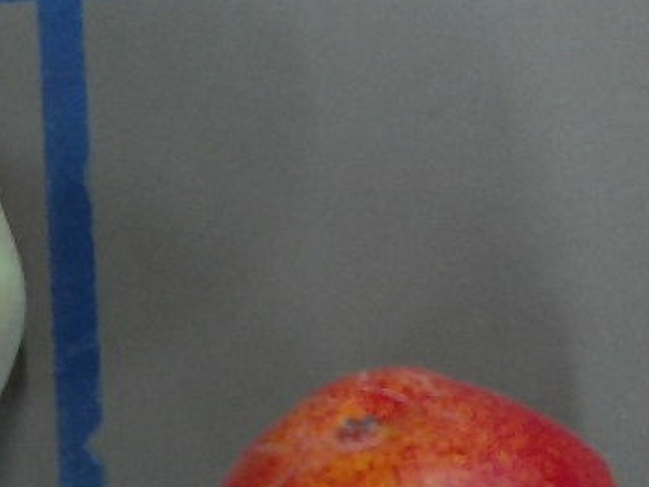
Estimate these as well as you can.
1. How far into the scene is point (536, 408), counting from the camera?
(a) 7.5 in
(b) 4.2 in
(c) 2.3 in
(a)
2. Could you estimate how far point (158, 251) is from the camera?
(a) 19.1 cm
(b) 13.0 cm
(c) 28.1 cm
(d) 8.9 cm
(a)
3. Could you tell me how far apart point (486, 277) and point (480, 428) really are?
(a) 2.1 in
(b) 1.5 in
(a)
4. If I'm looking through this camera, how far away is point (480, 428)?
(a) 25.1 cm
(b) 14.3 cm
(b)
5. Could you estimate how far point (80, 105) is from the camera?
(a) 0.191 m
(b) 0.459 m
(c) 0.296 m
(a)
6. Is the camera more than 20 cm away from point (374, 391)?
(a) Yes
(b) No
(b)
